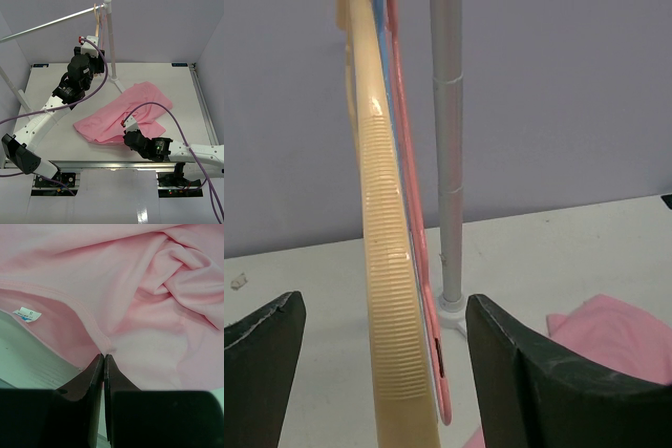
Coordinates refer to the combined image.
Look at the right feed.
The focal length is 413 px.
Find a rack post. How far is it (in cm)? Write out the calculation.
Position in the image: (448, 159)
Edges: (437, 167), (463, 167)
Apparent size = 463 − 437 = 26 px
Real size ≈ 2.1 cm
Distance from the camera = focal length × real size / apparent size = 413 × 2.1 / 26 = 33.4 cm
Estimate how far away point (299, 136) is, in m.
0.53
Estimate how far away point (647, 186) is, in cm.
69.5
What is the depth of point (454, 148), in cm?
33.0
